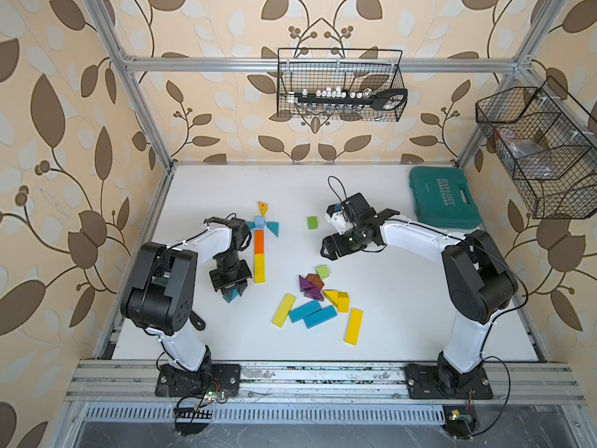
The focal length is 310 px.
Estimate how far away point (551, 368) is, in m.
0.784
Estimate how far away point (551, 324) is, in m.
0.836
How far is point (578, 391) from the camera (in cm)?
74.4
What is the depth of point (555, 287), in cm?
82.3
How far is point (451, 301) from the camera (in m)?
0.542
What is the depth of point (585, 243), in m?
0.737
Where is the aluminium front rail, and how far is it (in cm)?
(533, 384), 76.0 cm
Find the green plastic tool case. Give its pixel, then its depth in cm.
(443, 198), 105.6 cm
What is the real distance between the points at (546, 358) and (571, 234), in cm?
34.5
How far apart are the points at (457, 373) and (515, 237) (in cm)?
54.5
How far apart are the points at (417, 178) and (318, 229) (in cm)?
41.0
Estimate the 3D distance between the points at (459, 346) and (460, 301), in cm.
15.4
